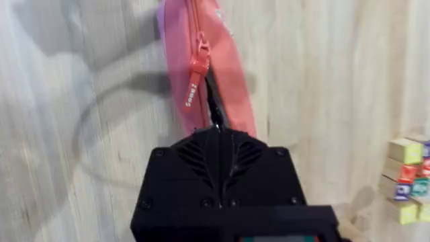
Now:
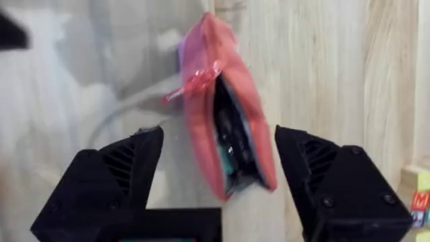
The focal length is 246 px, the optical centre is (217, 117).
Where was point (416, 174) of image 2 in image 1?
[403, 147]
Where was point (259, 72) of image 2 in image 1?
[244, 40]
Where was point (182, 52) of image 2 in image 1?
[161, 17]
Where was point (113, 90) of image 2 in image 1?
[85, 60]
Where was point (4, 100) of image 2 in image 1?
out of view
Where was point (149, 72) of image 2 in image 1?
[124, 40]
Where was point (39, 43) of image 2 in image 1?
out of view
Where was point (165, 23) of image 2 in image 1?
out of view
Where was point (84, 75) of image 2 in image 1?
[50, 43]
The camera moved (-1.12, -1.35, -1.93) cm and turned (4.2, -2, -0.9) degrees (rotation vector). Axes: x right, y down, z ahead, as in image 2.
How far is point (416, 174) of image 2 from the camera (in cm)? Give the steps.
Same point in image 1: (403, 147)
Lens distortion: small
With the camera's turn undone = (403, 147) rotated by (-4.2, 2, 0.9) degrees = (419, 170)
Parallax in y = 170 - 174 = -4 px, too small to triangulate
Estimated depth ≈ 38.4 cm
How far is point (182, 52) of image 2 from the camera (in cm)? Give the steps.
Same point in image 1: (161, 17)
Lens distortion: small
With the camera's turn undone = (161, 17) rotated by (-4.2, 2, 0.9) degrees = (173, 37)
Parallax in y = 37 - 52 = -15 px
Pixels from centre = 37 - 117 = -80 px
Depth = (focal length · move down - pixels from centre · move ahead) / parallax = (246 · (-1.35) - (-80) · (-1.93)) / (-15) = (-332.1 - 154.4) / (-15) = -486.5 / (-15) = 32.4 cm
